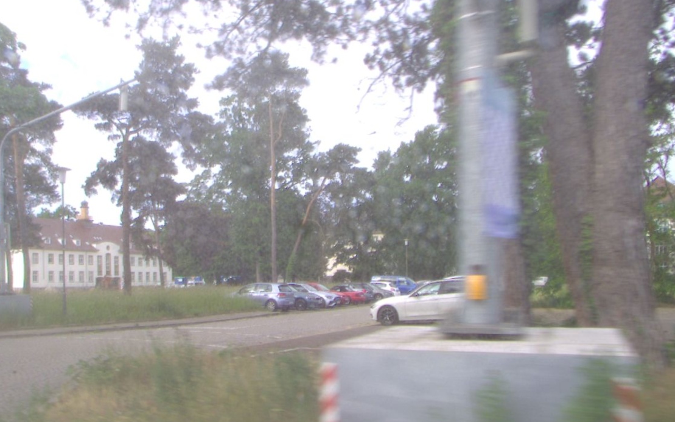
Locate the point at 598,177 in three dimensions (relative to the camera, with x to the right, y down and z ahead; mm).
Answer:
(2795, -319, 7078)

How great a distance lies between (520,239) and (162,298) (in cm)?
2199

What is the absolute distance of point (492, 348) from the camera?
120 inches

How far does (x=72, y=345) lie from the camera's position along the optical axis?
43.7ft

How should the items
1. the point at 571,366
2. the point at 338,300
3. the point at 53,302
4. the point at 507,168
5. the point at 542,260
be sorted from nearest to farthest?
1. the point at 571,366
2. the point at 507,168
3. the point at 542,260
4. the point at 53,302
5. the point at 338,300

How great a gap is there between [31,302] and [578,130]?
18.3 metres

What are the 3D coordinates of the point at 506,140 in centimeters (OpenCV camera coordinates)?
(91, -36, 354)

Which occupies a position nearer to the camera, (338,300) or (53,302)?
(53,302)

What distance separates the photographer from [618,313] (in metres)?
6.69

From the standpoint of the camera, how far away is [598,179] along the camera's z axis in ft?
23.1

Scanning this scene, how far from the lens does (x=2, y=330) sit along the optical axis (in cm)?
1760

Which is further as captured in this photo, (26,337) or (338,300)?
(338,300)

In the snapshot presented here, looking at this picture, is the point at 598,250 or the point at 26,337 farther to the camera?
the point at 26,337

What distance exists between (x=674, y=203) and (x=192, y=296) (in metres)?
19.5

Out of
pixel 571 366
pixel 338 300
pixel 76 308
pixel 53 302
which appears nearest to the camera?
pixel 571 366

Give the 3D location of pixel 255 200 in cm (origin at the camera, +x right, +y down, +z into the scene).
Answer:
(-1115, -140, 7961)

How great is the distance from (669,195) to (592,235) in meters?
25.4

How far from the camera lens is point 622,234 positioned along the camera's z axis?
6.80m

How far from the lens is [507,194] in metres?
3.57

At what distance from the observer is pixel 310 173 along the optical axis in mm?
80264

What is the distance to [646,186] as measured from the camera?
23.4 ft

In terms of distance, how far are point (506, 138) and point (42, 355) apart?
36.5 feet

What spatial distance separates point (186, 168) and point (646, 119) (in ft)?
106
